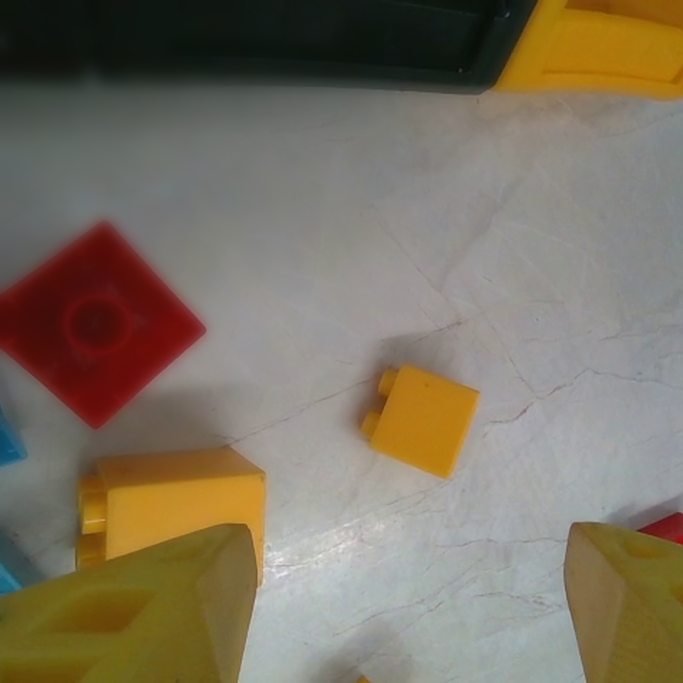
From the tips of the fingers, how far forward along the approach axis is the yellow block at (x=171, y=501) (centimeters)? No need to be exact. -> ~4 cm.
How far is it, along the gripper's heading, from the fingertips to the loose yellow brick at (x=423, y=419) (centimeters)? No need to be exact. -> ~9 cm.
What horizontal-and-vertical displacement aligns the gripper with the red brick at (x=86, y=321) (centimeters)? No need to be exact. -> 7 cm to the left; 2 cm up.
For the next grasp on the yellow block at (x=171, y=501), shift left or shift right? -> Left.
